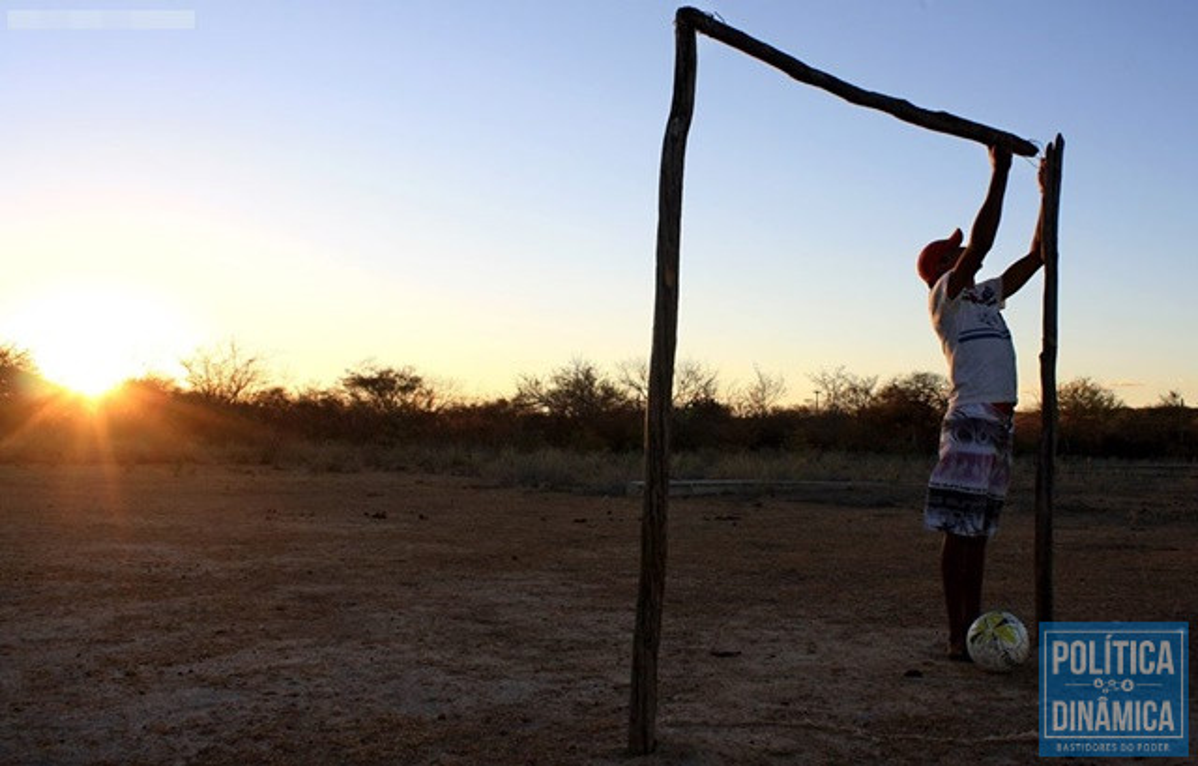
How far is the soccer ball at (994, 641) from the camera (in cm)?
537.5
